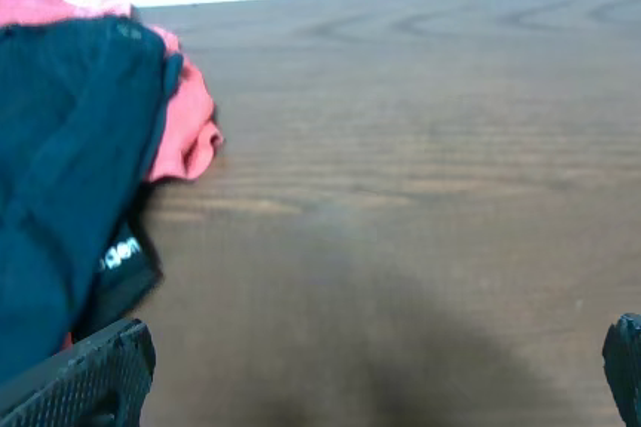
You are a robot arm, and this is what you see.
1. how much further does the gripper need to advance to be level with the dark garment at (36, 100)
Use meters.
I'd say 0.219 m.
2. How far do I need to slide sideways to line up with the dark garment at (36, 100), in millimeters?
That's 217 mm left.
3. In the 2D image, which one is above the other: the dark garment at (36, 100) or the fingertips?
In the 2D image, the dark garment at (36, 100) is above the fingertips.
